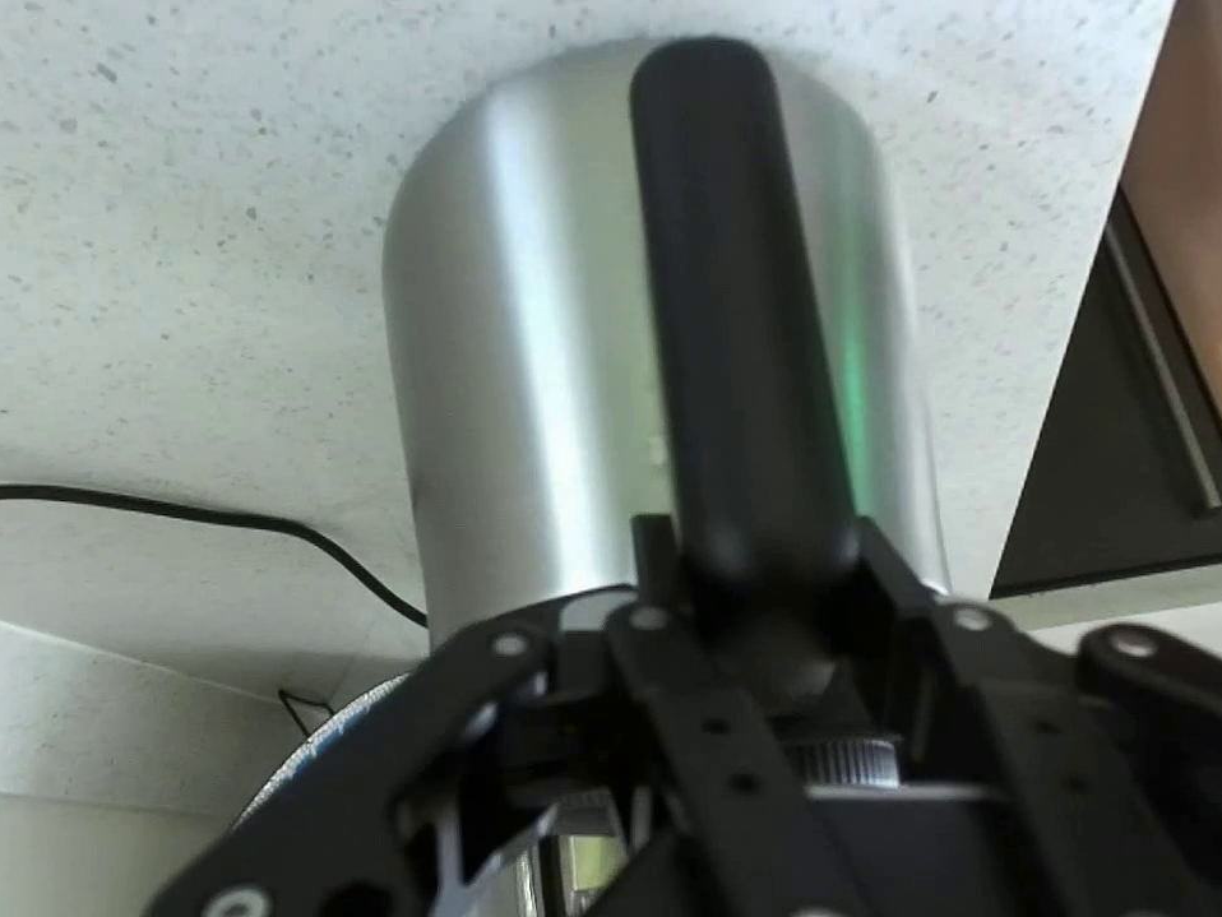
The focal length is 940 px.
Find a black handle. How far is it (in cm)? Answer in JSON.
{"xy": [757, 455], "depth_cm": 14.8}
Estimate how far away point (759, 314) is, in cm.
15.6
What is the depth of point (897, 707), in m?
0.135
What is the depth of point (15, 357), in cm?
33.9
